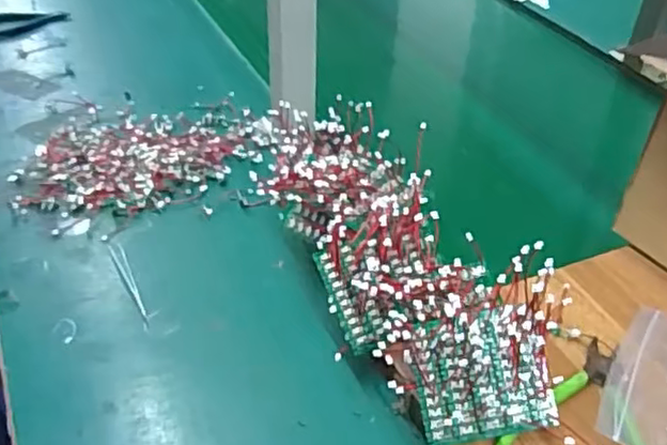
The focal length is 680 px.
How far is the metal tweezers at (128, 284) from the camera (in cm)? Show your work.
Edge pixels: (112, 242), (147, 328)
Actual size across the line of sight ≈ 8.0 cm
Size in pixels = √((147 − 112)² + (328 − 242)²) = 93 px
Depth = focal length × actual size ÷ size in pixels = 680 × 8.0 ÷ 93 = 58.5 cm
